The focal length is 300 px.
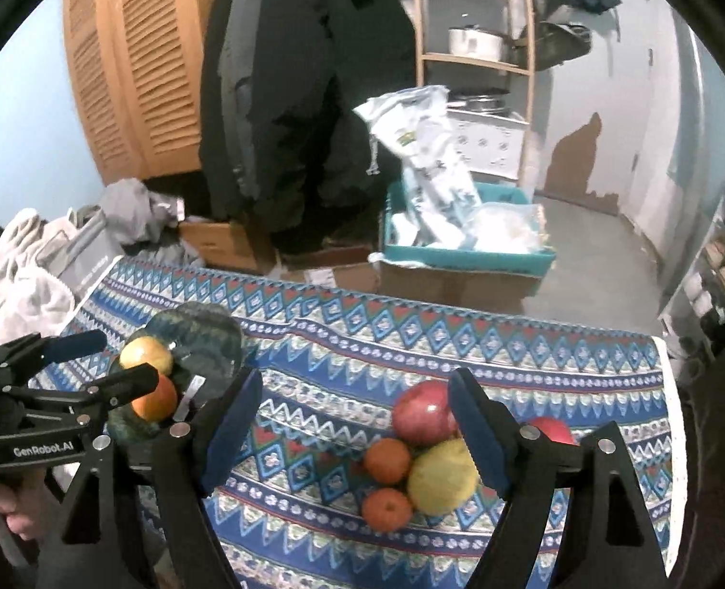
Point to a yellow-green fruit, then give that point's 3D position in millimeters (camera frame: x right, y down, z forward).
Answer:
[441,479], at (68, 156, 209)

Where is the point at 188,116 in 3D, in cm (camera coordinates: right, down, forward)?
(-47.5, -49.3, 60.3)

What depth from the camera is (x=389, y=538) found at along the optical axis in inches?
8.36

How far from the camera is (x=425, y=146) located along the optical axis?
0.55 m

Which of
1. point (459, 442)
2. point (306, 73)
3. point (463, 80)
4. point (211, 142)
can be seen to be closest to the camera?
point (459, 442)

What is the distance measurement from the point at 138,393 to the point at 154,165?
0.97 metres

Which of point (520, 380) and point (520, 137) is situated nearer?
point (520, 380)

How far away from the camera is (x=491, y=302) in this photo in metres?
0.60

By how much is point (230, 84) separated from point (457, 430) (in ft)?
2.35

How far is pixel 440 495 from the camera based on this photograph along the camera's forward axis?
0.20 metres

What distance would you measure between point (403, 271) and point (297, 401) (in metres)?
0.34

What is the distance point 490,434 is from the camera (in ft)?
0.24

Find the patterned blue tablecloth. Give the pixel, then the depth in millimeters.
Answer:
(319, 369), 336 millimeters

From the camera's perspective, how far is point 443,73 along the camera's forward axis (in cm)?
72.9

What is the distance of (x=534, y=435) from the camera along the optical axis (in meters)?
0.07

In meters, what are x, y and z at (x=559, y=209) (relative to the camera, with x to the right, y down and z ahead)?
(1.076, -0.463, 1.306)

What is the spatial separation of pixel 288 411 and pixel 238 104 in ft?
1.94

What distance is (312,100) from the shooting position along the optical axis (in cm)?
48.5

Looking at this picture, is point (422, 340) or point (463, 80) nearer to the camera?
point (422, 340)

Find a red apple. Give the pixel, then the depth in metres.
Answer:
(422, 412), 0.252 metres
